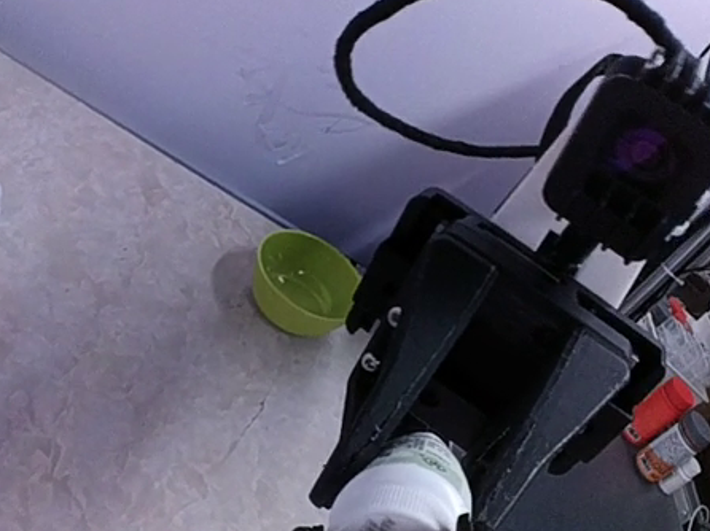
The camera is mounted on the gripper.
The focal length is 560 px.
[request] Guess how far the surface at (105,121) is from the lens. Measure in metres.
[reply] About 0.594 meters
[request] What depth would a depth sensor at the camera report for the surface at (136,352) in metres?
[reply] About 0.411 meters
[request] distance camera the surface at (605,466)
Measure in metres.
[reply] About 0.639 meters
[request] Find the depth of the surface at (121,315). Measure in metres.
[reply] About 0.428 meters
